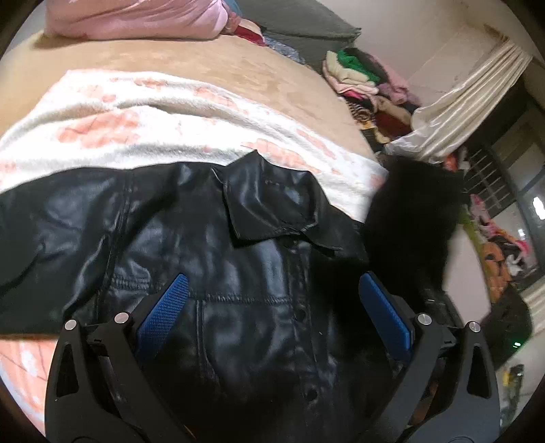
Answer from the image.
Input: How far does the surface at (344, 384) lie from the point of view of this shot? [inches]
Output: 8 in.
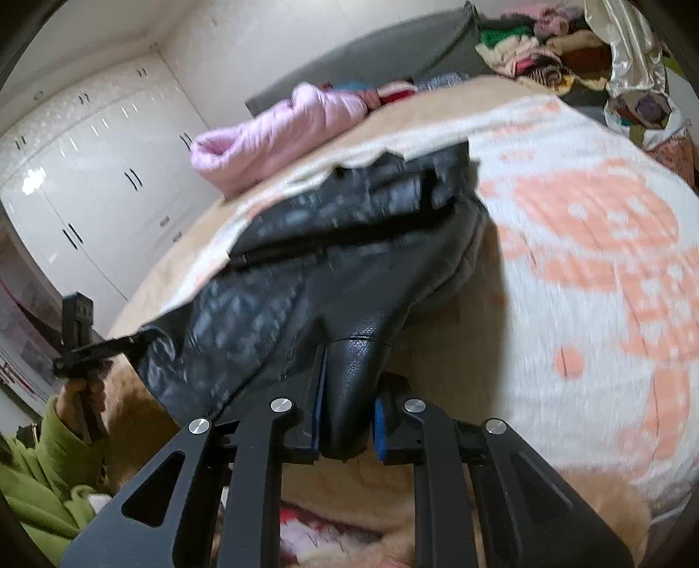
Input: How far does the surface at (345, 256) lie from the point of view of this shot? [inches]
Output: 13 in.
